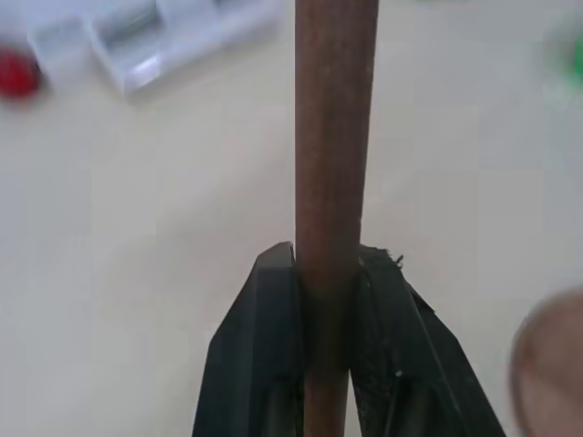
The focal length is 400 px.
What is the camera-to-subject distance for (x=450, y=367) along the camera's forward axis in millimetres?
61

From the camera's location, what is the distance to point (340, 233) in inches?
2.90

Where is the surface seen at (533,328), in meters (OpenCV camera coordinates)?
(0.144, 0.066, 0.236)

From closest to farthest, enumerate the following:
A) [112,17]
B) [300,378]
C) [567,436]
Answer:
[300,378], [567,436], [112,17]

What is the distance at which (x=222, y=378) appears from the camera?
0.196 ft

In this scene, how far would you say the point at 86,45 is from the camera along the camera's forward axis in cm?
38.4

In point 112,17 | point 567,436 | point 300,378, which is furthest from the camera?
point 112,17

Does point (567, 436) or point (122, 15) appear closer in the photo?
point (567, 436)

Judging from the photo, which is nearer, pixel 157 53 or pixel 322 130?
pixel 322 130

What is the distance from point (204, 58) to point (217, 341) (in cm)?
40.1

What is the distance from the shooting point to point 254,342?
0.06m

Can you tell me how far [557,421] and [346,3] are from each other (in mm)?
240

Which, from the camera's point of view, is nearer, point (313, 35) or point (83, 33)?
point (313, 35)

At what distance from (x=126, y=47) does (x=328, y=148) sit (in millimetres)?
379

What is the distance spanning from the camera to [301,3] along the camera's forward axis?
0.213 feet

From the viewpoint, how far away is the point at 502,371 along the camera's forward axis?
22.8cm

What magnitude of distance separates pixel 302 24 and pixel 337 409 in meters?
0.08

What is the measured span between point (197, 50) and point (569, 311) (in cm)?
38.3

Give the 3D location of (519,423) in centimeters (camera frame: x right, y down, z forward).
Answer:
(12.0, 10.8, 20.7)

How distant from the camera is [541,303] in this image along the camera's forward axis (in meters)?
0.25

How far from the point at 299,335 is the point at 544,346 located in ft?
0.75

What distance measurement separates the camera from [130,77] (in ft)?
1.25

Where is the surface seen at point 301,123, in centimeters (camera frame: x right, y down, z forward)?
(0.2, -1.7, 7.2)
